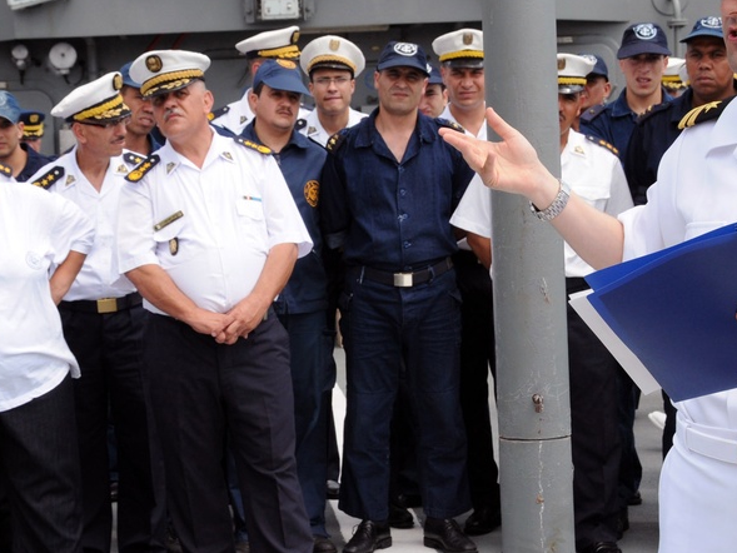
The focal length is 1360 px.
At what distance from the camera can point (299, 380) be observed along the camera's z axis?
17.8ft

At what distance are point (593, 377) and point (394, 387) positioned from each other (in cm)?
77

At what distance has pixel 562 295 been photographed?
8.80 feet

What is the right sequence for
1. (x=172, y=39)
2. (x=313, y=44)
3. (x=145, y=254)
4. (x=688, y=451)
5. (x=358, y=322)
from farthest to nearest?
(x=172, y=39) → (x=313, y=44) → (x=358, y=322) → (x=145, y=254) → (x=688, y=451)

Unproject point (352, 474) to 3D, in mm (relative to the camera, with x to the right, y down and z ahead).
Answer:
(-63, 767, 5251)

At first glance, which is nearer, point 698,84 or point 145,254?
point 145,254

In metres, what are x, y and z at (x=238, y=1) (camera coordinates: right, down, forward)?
(-0.90, -1.91, 9.43)

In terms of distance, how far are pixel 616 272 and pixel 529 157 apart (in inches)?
13.0

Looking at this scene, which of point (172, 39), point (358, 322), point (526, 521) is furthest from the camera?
point (172, 39)

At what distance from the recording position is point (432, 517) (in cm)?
525

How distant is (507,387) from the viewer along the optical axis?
107 inches

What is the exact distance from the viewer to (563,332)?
272 centimetres

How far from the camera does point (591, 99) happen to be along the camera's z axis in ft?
23.8

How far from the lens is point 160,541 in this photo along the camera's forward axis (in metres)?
5.02

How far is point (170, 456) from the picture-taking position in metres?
4.52

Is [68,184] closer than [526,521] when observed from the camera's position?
No

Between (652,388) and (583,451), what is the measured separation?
9.24 feet

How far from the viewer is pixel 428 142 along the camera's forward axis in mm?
5284

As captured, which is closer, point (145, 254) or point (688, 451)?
point (688, 451)

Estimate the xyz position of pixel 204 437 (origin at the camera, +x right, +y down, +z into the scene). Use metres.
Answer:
(-0.54, 0.53, 4.47)

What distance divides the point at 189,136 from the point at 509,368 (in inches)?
84.0

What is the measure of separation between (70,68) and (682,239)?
7946 mm

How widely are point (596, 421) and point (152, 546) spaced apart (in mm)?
1718
